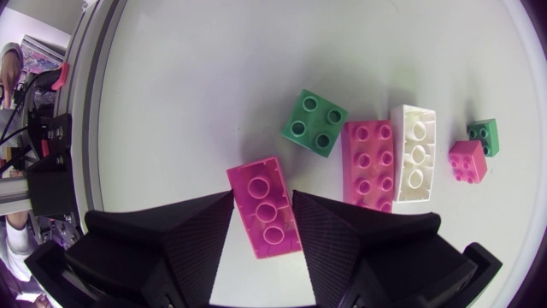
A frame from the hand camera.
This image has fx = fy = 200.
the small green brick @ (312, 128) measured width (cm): 3.0
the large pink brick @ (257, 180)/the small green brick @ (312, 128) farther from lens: large pink brick
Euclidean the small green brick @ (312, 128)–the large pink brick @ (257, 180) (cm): 5.5
